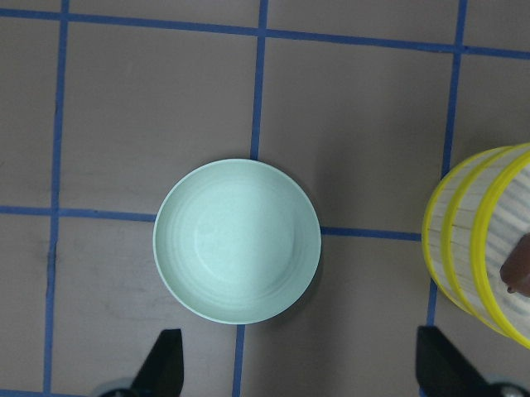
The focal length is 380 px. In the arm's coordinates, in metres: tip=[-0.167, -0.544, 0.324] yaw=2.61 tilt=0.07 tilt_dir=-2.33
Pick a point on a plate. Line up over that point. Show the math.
Plate: pixel (236, 235)
Spot straight below the gripper: (273, 236)
Error right in the image ≈ -0.046 m
Error up in the image ≈ 0.002 m
Image right, in the arm's axes = (cos(yaw), sin(yaw)) = (cos(2.61), sin(2.61)) = (-0.862, 0.507)
Image up, in the arm's axes = (-sin(yaw), cos(yaw)) = (-0.507, -0.862)
Move = error right × image right + error up × image up = -0.046 × (-0.862, 0.507) + 0.002 × (-0.507, -0.862) = (0.039, -0.025) m
Target = tip + move = (-0.167, -0.544) + (0.039, -0.025) = (-0.128, -0.569) m
Length of the move = √(0.039² + (-0.025)²) = 0.046 m
Lined up already (within 0.02 m)? 0.046 ≥ 0.02, so no
